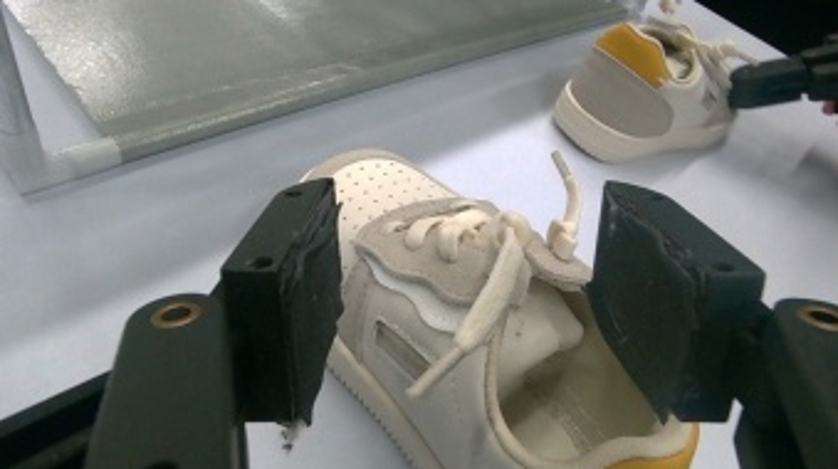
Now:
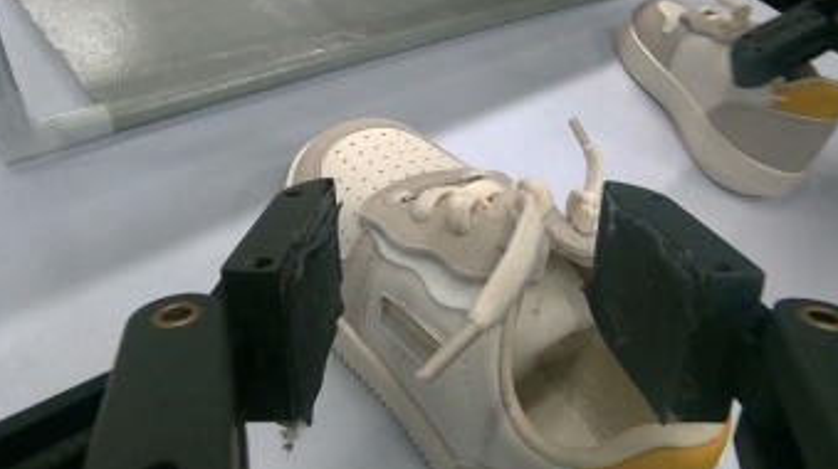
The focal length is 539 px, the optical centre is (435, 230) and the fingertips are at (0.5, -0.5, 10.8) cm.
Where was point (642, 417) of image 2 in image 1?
[622, 429]
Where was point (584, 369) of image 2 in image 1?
[568, 387]
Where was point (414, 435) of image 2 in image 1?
[407, 451]
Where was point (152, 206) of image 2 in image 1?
[158, 233]
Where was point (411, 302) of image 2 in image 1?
[404, 325]
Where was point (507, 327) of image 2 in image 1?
[492, 348]
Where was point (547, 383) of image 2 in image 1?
[533, 401]
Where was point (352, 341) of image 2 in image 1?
[348, 362]
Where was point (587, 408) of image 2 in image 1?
[571, 424]
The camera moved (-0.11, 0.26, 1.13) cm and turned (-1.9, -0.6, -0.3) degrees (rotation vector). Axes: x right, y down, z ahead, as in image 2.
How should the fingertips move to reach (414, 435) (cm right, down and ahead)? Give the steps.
In image 1: (407, 451)
Lens distortion: small
Corrected for the turn = (407, 451) rotated by (1.9, 0.6, 0.3) degrees = (412, 430)
Disparity in y = 430 − 435 = -5 px, too small to triangulate
Estimated depth ≈ 15.5 cm
Right of the camera = (x − centre x) × depth ÷ focal length = (414 − 435) × 15.5 ÷ 539 = -0.6 cm
Down from the camera = (y − centre y) × depth ÷ focal length = (435 − 230) × 15.5 ÷ 539 = 5.9 cm
From the fingertips = (right, down, depth) − fingertips = (-0.6, 5.9, 15.5) − (0.5, -0.5, 10.8) = (-1.1, 6.4, 4.7) cm
If I closed now, would that point be between the fingertips? no
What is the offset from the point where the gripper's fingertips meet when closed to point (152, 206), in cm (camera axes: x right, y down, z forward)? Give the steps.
In image 1: (158, 233)
Lens distortion: small
Corrected for the turn = (158, 233) rotated by (1.9, 0.6, 0.3) degrees = (165, 214)
Disparity in x = 165 − 152 = 13 px
Pixels from centre = 165 − 435 = -270 px
Depth = (focal length × move right − pixels from centre × move ahead) ÷ disparity = (539 × (-0.11) − (-270) × 1.13) ÷ 13 = (-59.29 − (-305.1)) ÷ 13 = 245.81 ÷ 13 = 18.9 cm
Right of the camera = (x − centre x) × depth ÷ focal length = (152 − 435) × 18.9 ÷ 539 = -9.9 cm
Down from the camera = (y − centre y) × depth ÷ focal length = (206 − 230) × 18.9 ÷ 539 = -0.8 cm
From the fingertips = (right, down, depth) − fingertips = (-9.9, -0.8, 18.9) − (0.5, -0.5, 10.8) = (-10.4, -0.3, 8.1) cm
If I closed now, would that point be between the fingertips? no
